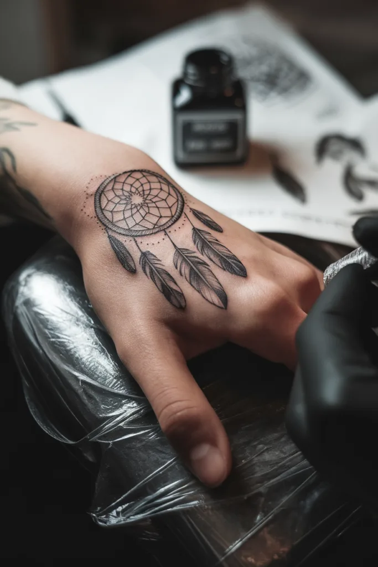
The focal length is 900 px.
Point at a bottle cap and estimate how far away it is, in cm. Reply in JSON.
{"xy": [208, 69], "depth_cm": 55.4}
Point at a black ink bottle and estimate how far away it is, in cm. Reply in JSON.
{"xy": [208, 112], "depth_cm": 56.8}
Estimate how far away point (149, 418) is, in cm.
42.1
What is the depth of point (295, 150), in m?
0.620
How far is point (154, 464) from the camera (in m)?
0.411
